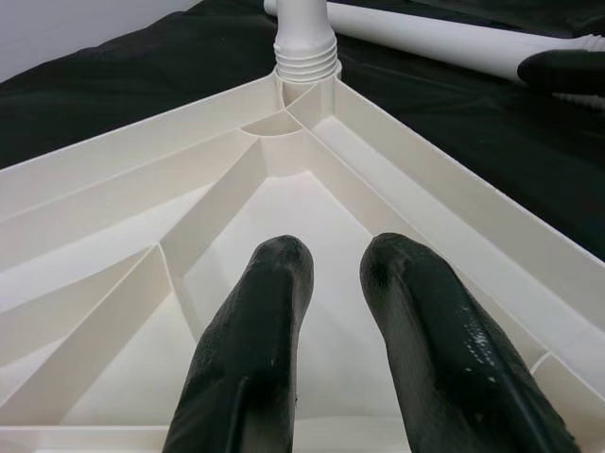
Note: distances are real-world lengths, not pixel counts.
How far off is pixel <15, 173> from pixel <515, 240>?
The distance is about 300 mm.
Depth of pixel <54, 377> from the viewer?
The camera is 167 mm from pixel <54, 377>.
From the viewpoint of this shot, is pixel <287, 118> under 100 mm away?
no
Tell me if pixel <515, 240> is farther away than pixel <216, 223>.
no
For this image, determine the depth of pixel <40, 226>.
It's 236 mm away.
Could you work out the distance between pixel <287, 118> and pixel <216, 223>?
About 95 mm, straight-line.
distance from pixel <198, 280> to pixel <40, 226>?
~110 mm
